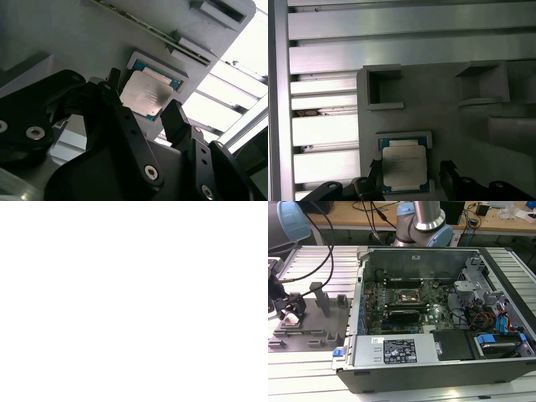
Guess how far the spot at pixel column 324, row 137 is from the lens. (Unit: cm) Approximately 18.1 cm
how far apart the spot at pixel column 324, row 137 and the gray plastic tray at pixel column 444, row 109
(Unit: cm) Approximately 13.5 cm
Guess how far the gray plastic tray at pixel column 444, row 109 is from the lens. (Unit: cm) Approximately 18.0 cm
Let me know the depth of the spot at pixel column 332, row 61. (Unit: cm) Approximately 18.5 cm
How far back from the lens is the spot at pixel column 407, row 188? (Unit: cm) Approximately 16.2 cm
